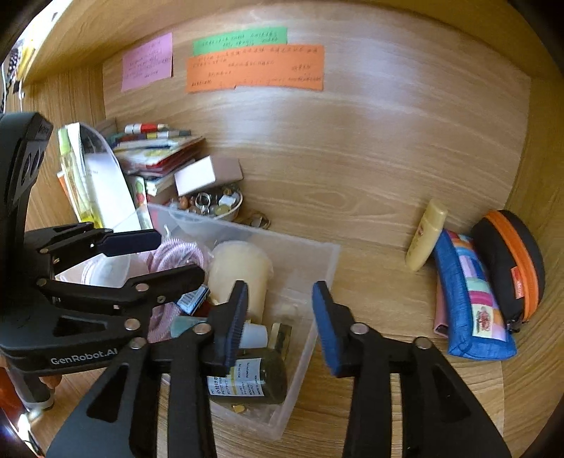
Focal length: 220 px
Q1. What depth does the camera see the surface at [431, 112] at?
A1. approximately 18.8 cm

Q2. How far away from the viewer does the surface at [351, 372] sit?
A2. approximately 6.4 cm

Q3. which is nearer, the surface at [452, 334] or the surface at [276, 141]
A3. the surface at [452, 334]

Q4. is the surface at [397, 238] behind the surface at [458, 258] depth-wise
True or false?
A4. true

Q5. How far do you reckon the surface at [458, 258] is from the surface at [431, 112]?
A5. approximately 18.3 cm

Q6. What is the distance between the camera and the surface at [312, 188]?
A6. approximately 30.5 cm

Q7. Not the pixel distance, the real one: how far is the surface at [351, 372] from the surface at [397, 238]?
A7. approximately 29.1 cm

